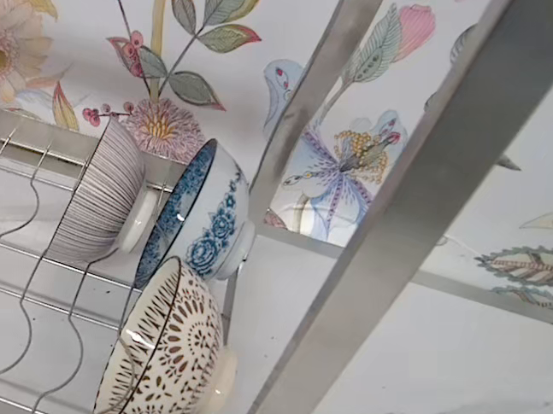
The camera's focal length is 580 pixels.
true distance the surface at column 459, row 198 to the surface at column 347, row 22 (m) = 0.201
the surface at column 85, row 67/the surface at column 347, row 22 closer to camera = surface at column 347, row 22
the surface at column 346, row 278 to the surface at column 248, row 133 dist (m) = 0.401
camera depth of the surface at column 459, row 198 (m) = 0.185
